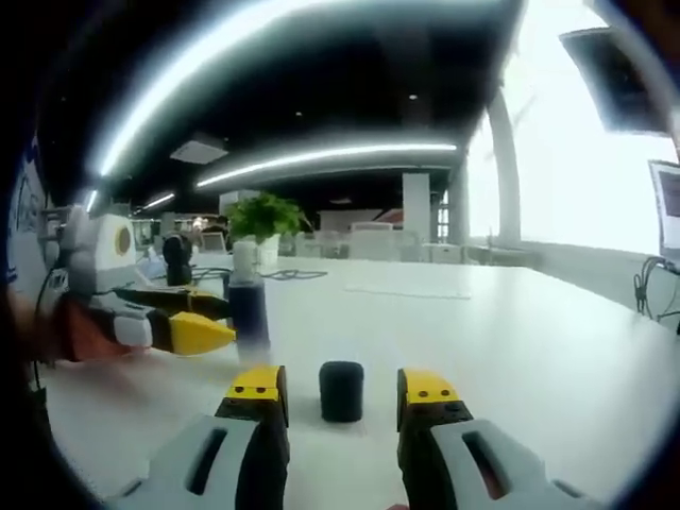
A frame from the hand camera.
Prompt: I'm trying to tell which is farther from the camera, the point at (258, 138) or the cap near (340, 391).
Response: Between the point at (258, 138) and the cap near (340, 391), the object deeper in the scene is the point at (258, 138).

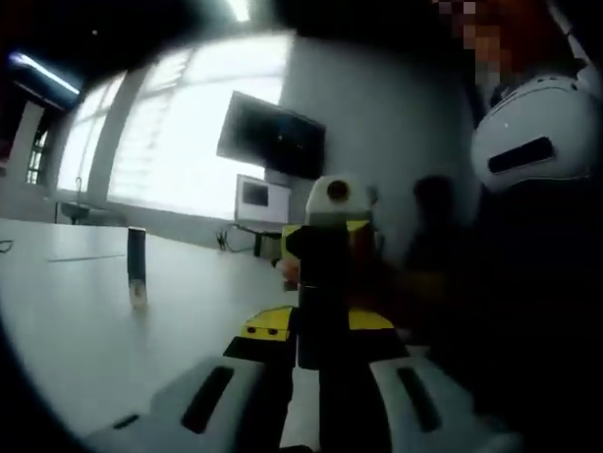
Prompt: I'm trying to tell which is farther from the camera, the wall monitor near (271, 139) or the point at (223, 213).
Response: Between the wall monitor near (271, 139) and the point at (223, 213), the object deeper in the scene is the point at (223, 213).

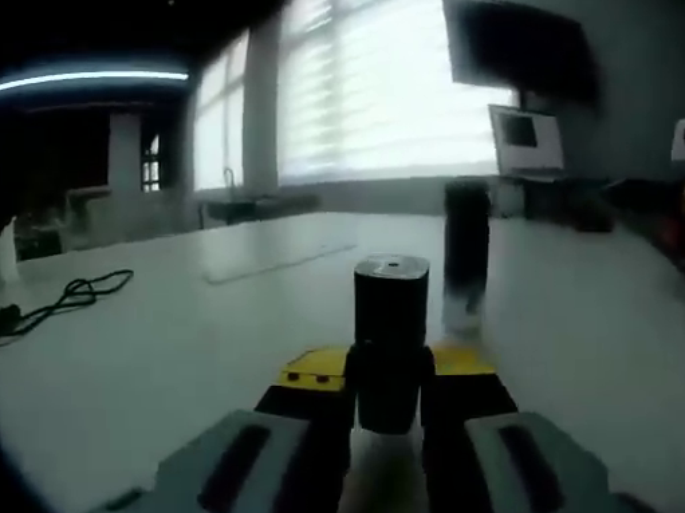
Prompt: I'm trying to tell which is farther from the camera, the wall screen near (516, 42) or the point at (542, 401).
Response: Between the wall screen near (516, 42) and the point at (542, 401), the object deeper in the scene is the wall screen near (516, 42).

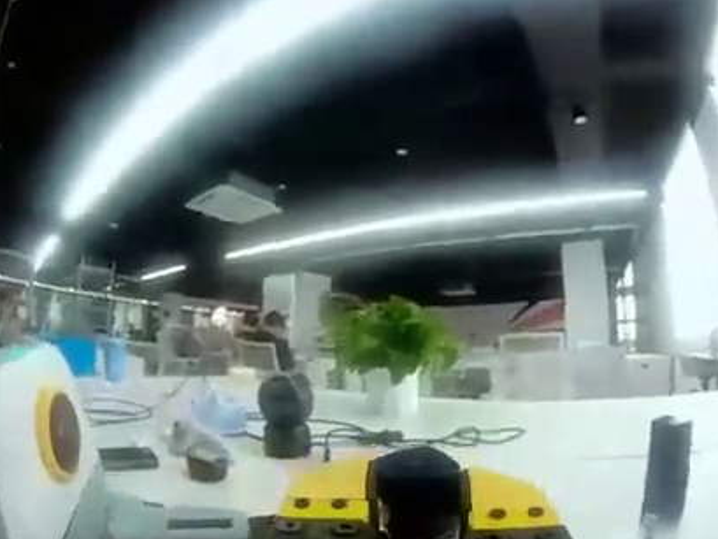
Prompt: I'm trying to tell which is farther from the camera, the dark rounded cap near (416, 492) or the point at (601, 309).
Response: Between the dark rounded cap near (416, 492) and the point at (601, 309), the object deeper in the scene is the point at (601, 309).

